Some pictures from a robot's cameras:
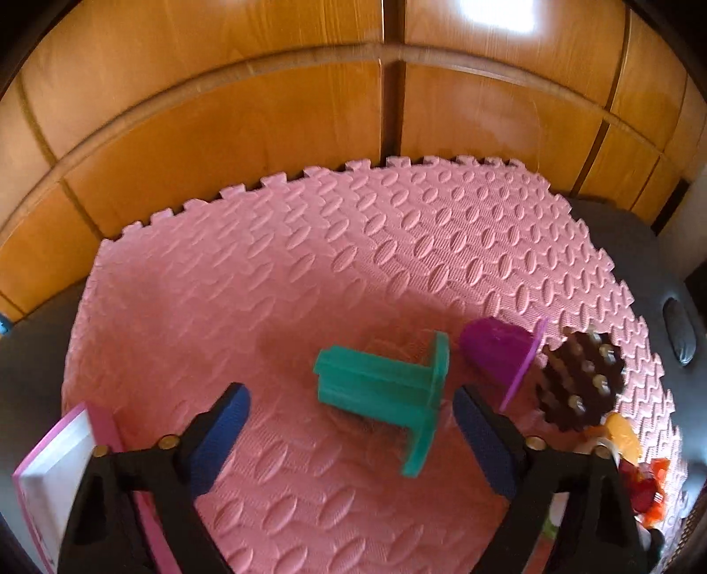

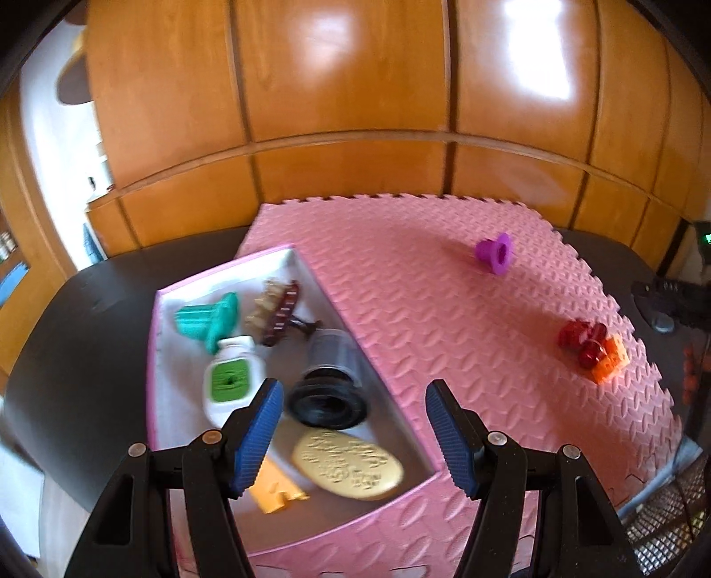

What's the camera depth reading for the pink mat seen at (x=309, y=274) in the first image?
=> It's about 7.4 inches away.
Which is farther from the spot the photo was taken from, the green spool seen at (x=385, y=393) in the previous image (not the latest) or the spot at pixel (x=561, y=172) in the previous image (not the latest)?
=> It's the spot at pixel (x=561, y=172) in the previous image (not the latest).
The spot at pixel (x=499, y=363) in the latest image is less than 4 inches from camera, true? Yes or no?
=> No
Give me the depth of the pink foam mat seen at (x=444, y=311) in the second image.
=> 11.3 inches, roughly.
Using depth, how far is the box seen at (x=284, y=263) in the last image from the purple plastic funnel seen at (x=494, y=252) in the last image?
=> Around 10.4 inches.
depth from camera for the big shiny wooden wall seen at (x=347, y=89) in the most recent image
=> Roughly 14.1 inches from the viewpoint.
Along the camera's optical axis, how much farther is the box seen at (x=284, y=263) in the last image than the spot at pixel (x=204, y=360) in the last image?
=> 3.8 inches, approximately.
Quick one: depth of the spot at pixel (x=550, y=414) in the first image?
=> The depth is 4.8 inches.
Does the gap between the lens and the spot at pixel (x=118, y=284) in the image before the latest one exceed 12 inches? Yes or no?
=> No
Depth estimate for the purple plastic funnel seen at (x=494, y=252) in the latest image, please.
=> Close to 12.0 inches.
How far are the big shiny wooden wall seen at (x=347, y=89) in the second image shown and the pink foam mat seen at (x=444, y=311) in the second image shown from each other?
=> Approximately 15.9 inches.
